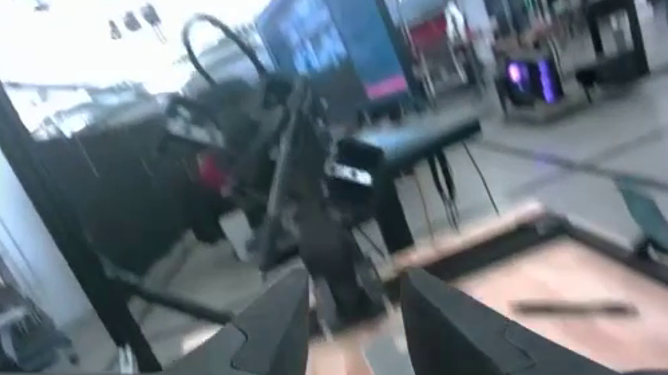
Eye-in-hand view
greater camera distance (pixel (431,44), pixel (85,34)): Pixel (431,44).
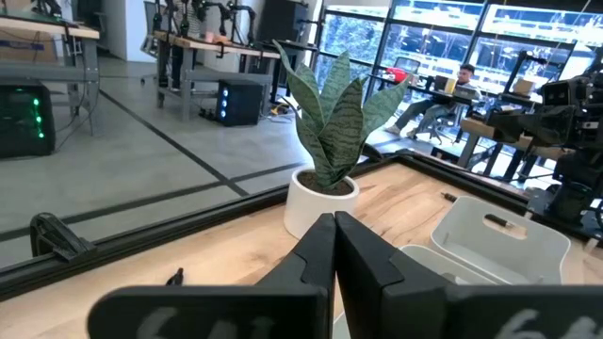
greater camera distance (pixel (96,178), pixel (194,79)): Pixel (194,79).
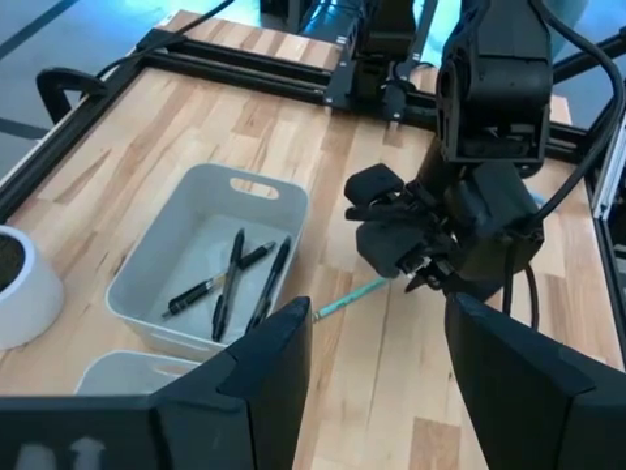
greater camera distance (pixel (211,212), pixel (171,135)): Pixel (171,135).
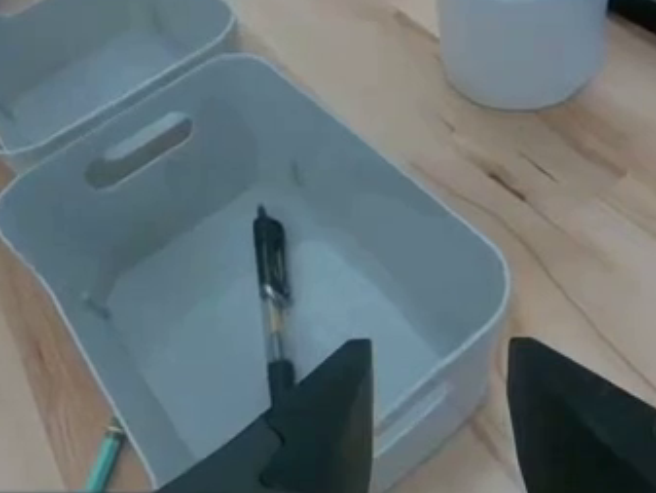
greater camera distance (pixel (244,57), pixel (487,474)): Pixel (244,57).
